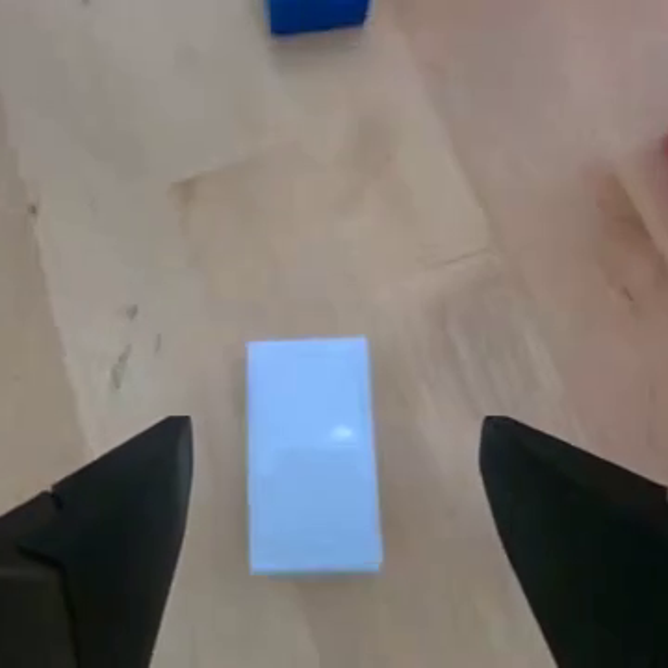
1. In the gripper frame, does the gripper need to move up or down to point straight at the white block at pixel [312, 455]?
down
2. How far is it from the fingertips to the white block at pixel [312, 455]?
5.0 centimetres
